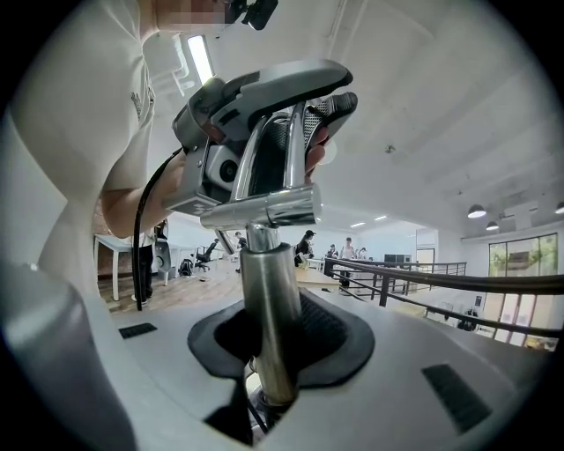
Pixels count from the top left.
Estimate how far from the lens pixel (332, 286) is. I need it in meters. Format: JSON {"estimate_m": 1.517}
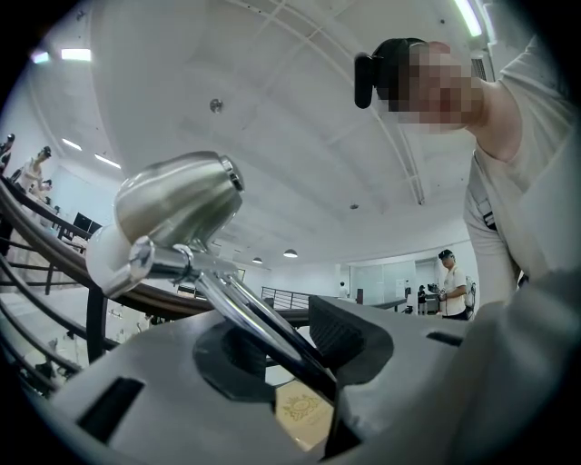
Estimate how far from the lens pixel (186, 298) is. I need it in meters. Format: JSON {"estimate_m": 0.340}
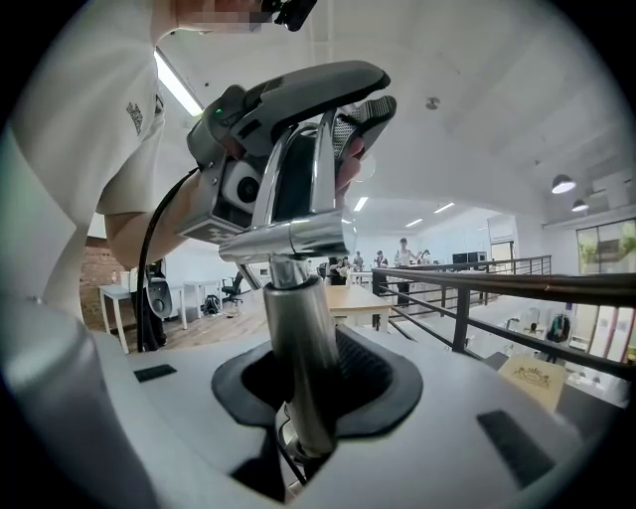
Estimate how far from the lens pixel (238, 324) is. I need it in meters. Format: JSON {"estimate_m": 2.445}
